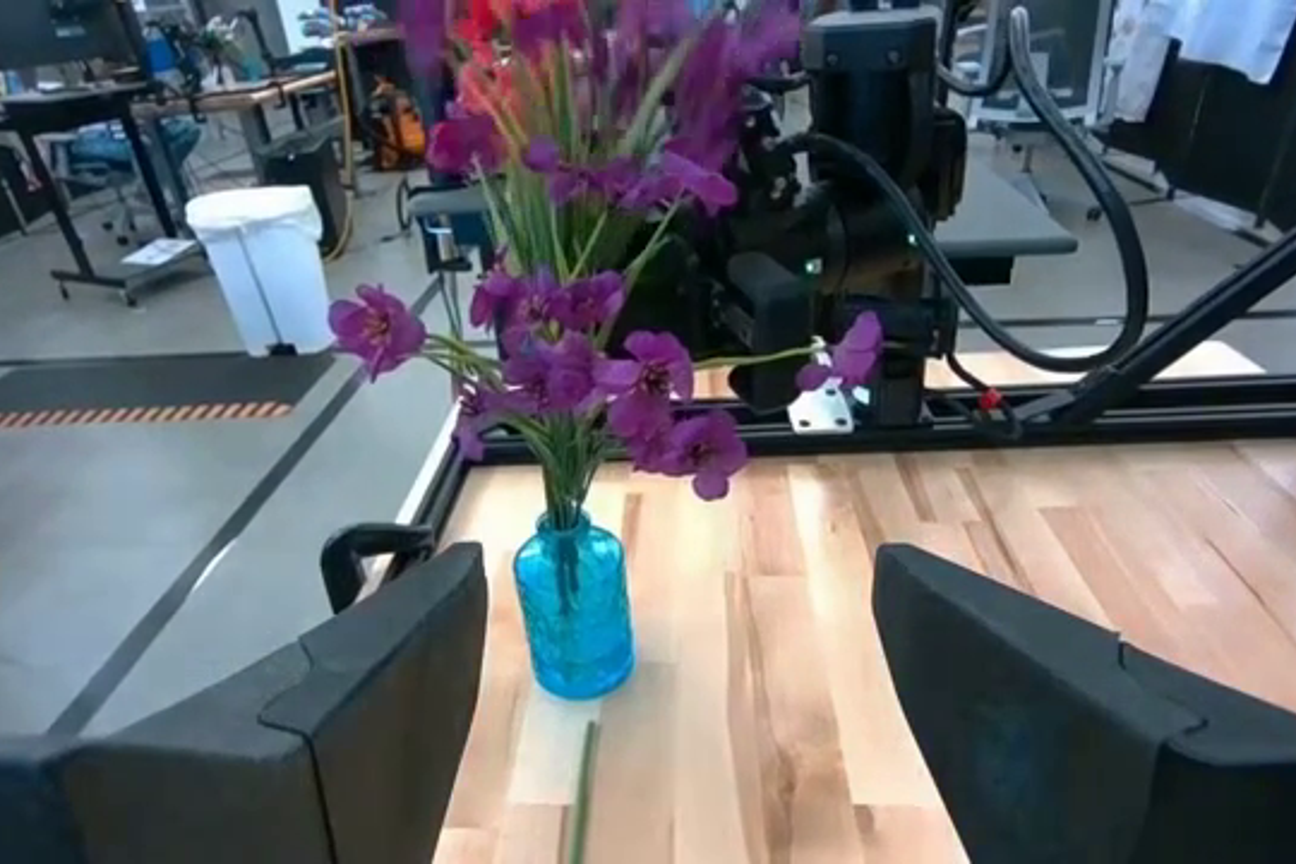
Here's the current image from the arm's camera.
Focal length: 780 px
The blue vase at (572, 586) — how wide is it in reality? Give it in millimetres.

58 millimetres

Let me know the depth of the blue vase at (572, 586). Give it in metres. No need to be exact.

0.43 metres

